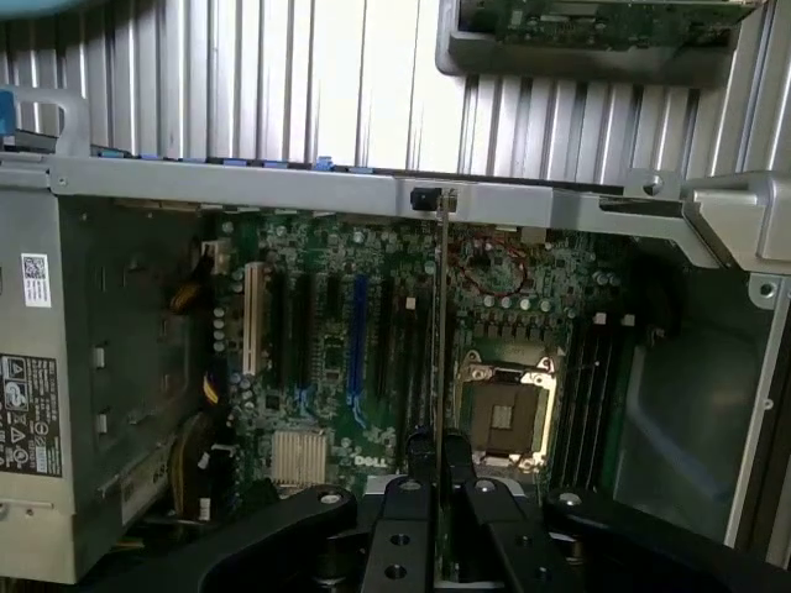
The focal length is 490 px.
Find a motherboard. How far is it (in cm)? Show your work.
Pixel: (328, 299)
Edge pixels: (215, 354), (572, 350)
Size in pixels = sqrt((572 - 215)^2 + (354 - 350)^2) = 357 px
True size: about 27.8 cm
Depth = focal length * true size / size in pixels = 490 * 27.8 / 357 = 38.2 cm
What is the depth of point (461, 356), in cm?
37.2
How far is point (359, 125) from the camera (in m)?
0.365
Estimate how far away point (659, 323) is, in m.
0.328
